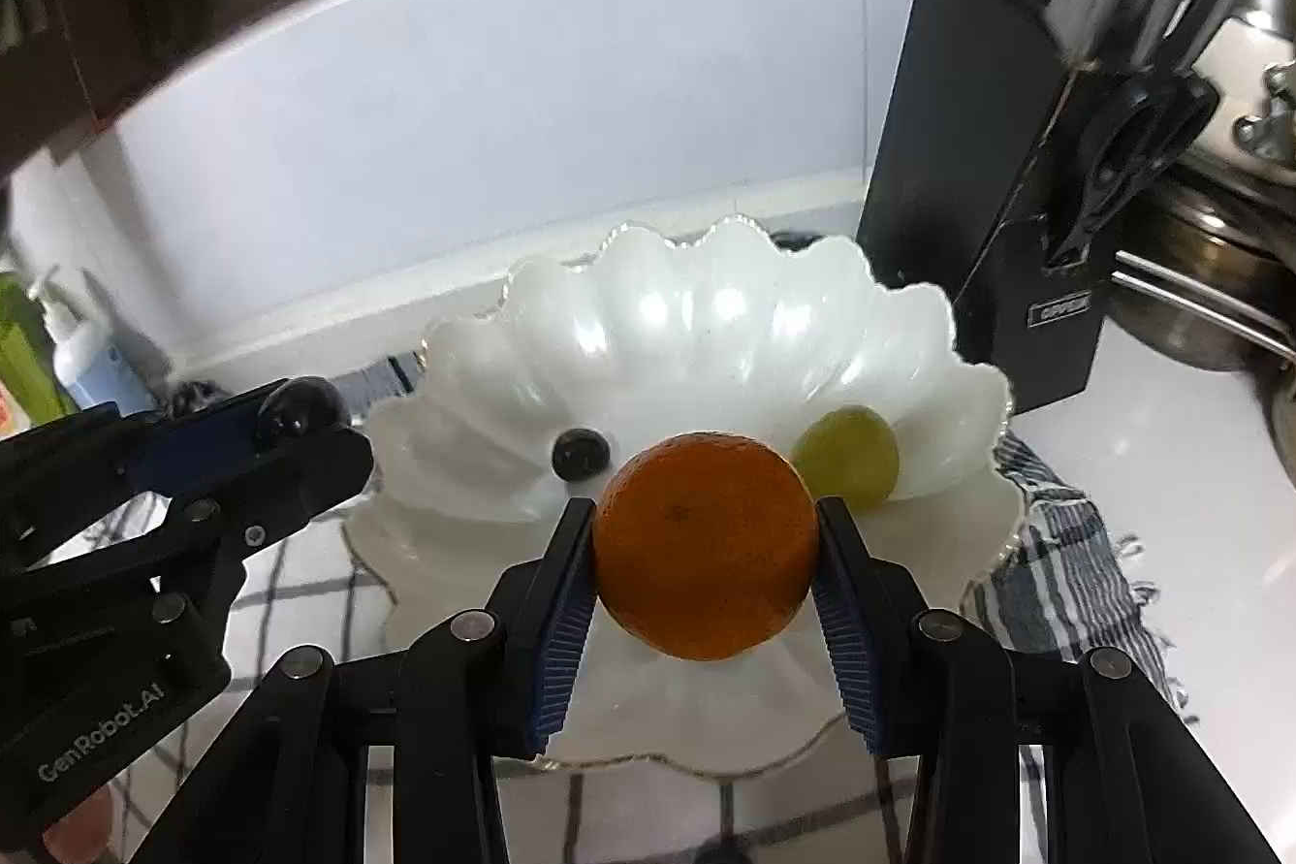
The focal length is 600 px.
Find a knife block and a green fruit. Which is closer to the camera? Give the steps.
Knife block: pixel (984, 123), depth ≈ 21.2 cm
Green fruit: pixel (843, 456), depth ≈ 23.6 cm
Depths: 21.2 < 23.6
Closer to the camera: knife block
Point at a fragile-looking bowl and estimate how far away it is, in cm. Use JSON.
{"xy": [660, 337], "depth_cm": 33.9}
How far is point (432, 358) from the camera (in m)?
0.285
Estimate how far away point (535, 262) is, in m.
0.325
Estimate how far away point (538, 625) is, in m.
0.078
